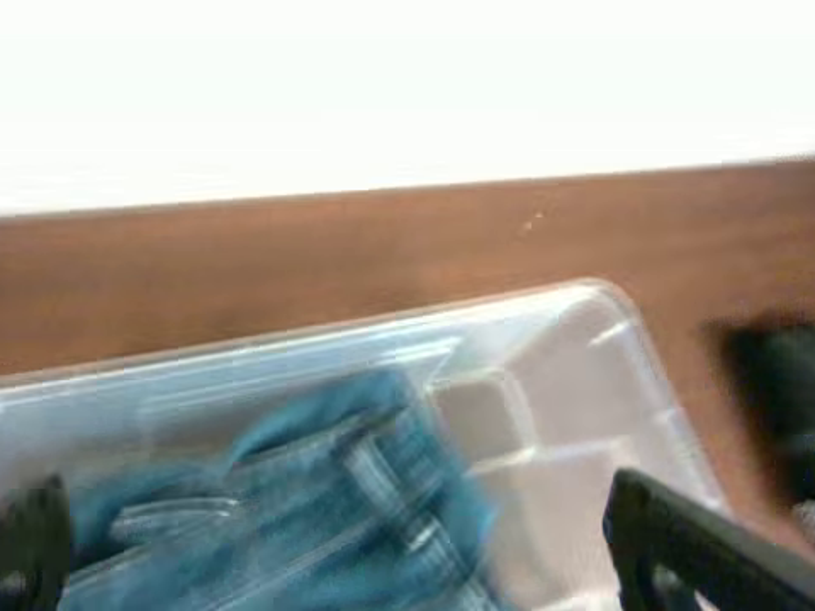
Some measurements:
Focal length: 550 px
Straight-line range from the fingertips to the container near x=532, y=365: 14.7 inches.
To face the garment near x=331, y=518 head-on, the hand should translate 0.2 inches left and 5.8 inches down.
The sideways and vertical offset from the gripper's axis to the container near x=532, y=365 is 5.9 inches right and 6.3 inches down.
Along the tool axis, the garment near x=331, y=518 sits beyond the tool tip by 5.2 inches.
